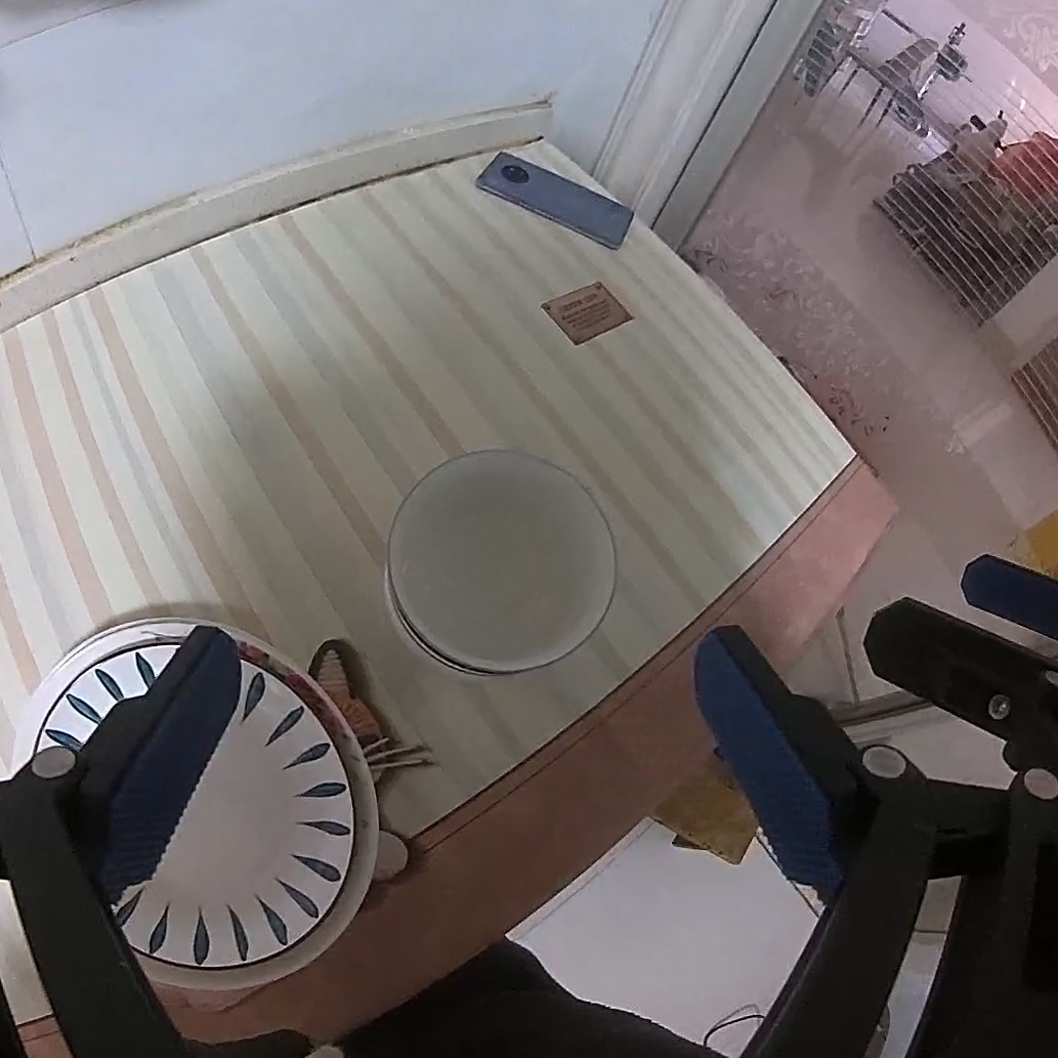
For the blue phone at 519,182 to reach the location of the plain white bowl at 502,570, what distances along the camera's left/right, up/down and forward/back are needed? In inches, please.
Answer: 1.5 inches to the left, 13.3 inches down and 11.6 inches back
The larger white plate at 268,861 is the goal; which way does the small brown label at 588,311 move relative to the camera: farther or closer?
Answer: Closer
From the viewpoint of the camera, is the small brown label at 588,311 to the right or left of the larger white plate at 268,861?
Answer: Right
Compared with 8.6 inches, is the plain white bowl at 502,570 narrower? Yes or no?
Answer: Yes
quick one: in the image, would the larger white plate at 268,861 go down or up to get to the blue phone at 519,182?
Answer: Up
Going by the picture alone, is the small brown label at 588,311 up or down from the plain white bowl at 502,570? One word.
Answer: Up
